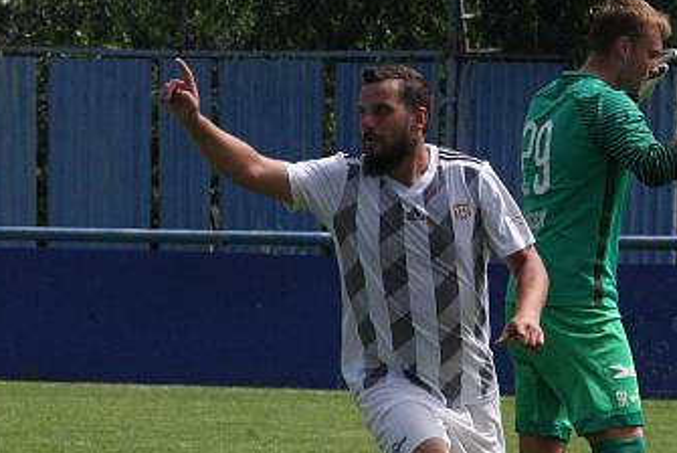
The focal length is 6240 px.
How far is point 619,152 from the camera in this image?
1866 cm

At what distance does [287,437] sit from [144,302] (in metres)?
10.8

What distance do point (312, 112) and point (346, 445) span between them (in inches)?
719

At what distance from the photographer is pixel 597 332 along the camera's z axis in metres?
18.9

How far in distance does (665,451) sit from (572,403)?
54.2 feet

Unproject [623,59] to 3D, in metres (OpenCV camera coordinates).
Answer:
(0.87, -0.51, 19.04)

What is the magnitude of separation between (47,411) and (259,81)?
13094 millimetres

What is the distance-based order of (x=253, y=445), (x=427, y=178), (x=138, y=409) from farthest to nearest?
1. (x=138, y=409)
2. (x=253, y=445)
3. (x=427, y=178)

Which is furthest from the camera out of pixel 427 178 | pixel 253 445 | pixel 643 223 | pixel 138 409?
pixel 643 223

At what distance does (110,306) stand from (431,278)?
30513 millimetres

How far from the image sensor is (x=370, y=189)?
16.9m

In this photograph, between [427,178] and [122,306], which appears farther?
[122,306]

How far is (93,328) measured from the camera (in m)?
47.4

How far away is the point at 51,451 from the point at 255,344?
507 inches

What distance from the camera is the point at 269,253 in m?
47.8

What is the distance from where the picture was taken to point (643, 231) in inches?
2051

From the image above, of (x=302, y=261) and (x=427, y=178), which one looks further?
(x=302, y=261)

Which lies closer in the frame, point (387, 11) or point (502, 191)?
point (502, 191)

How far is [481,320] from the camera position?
56.7 ft

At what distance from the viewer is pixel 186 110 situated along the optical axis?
1659 cm

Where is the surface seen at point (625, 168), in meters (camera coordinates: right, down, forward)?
(0.87, -0.18, 18.93)

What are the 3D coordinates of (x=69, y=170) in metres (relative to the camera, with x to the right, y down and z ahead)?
(-2.34, -0.48, 54.41)

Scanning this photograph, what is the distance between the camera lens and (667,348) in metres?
45.8
